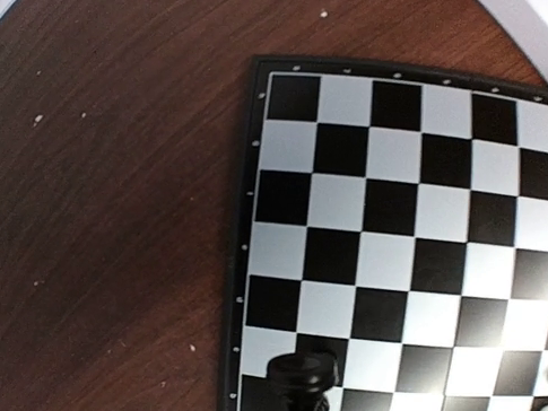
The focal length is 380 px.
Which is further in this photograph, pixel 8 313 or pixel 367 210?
pixel 8 313

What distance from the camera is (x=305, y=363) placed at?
0.274 feet

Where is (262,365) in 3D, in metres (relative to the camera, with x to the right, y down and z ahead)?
(-0.008, 0.097, 0.217)

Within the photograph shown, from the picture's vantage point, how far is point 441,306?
20.1cm

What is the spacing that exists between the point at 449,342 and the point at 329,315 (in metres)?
0.075

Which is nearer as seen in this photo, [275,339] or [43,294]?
[275,339]

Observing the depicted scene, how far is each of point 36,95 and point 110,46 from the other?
8.5 cm

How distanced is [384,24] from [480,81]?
3.10 inches

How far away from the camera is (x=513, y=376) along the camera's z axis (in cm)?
18.6

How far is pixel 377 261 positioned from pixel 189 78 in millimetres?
182

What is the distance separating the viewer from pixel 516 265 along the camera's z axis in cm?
19.4

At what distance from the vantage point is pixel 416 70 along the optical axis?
0.219 metres

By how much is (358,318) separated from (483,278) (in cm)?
7.9

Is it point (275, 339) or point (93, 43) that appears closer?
point (275, 339)

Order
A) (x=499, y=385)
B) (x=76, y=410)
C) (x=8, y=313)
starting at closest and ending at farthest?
1. (x=499, y=385)
2. (x=76, y=410)
3. (x=8, y=313)

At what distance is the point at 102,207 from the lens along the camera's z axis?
26.7 centimetres

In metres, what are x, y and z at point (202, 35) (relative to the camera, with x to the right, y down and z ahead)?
(-0.054, -0.129, 0.267)

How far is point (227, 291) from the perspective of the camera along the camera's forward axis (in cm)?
22.5

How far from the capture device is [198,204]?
0.253 metres

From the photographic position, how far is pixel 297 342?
21.5 centimetres

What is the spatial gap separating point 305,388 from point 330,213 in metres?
0.148

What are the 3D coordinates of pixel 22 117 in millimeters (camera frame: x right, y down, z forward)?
(-233, -85, 296)

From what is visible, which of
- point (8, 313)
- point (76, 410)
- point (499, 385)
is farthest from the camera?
point (8, 313)
